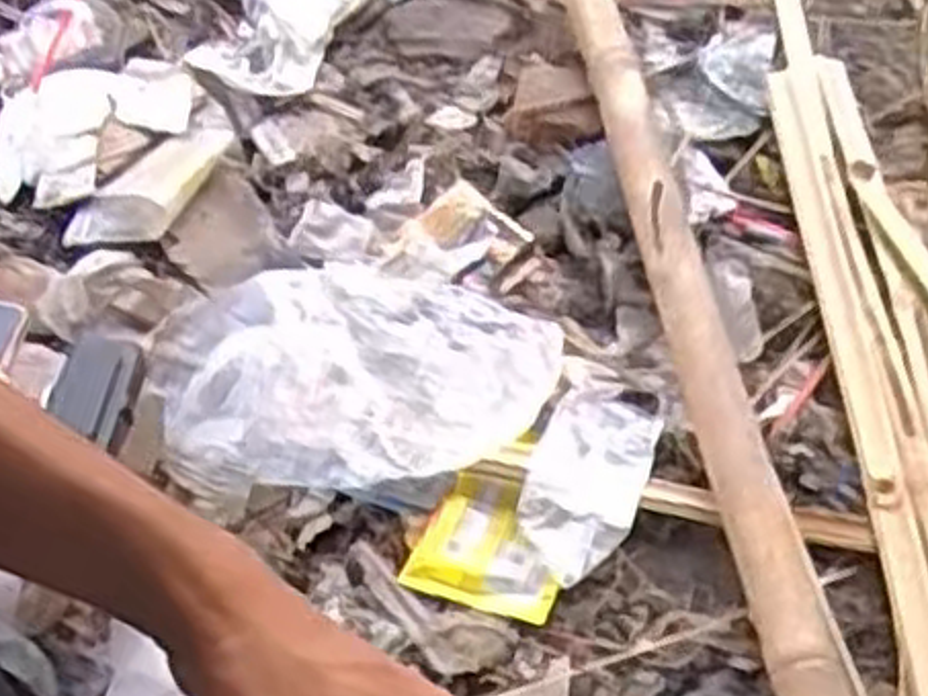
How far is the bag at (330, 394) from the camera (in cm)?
98.8
